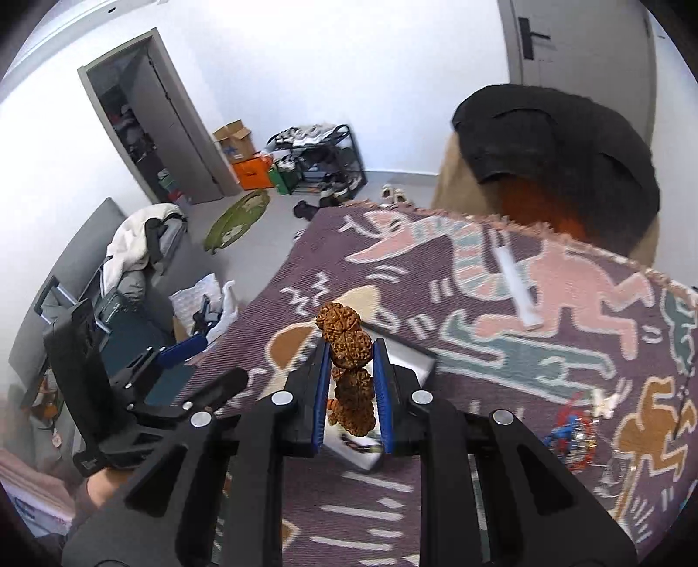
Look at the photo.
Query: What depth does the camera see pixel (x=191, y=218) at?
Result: ~2.622 meters
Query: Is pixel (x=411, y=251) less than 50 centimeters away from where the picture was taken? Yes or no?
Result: yes
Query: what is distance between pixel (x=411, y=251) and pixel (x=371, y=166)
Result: ~1.685 meters
